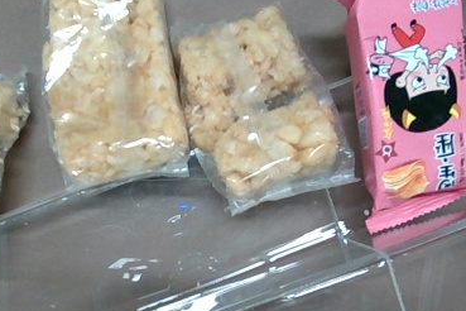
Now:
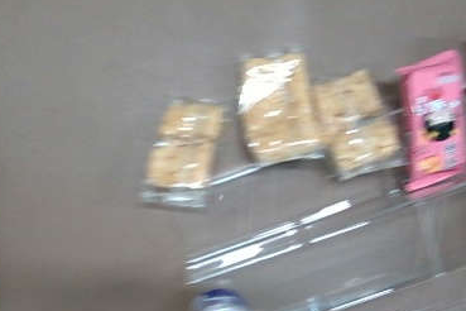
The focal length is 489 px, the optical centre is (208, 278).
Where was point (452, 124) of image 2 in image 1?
[448, 96]
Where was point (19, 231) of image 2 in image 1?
out of view
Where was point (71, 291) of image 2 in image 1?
out of view
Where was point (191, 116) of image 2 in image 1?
out of view
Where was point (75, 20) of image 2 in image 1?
out of view
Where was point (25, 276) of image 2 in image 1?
out of view
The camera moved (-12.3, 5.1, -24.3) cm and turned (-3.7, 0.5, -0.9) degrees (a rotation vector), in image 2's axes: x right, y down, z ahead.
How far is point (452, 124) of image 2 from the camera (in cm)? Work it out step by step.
Match in image 1: (448, 96)
Lens distortion: small
Corrected for the turn = (448, 96) rotated by (3.7, -0.5, 0.9) degrees = (452, 64)
Parallax in y = 64 - 124 = -60 px
Pixels from centre = 64 - 278 = -214 px
Depth = (focal length × move down - pixels from centre × move ahead) / parallax = (489 × 5.1 - (-214) × (-24.3)) / (-60) = (2493.9 - 5200.2) / (-60) = -2706.3 / (-60) = 45.1 cm
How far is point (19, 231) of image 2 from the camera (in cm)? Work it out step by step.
Match in image 1: out of view, so can't triangulate
Depth by eye ≈ 54.0 cm
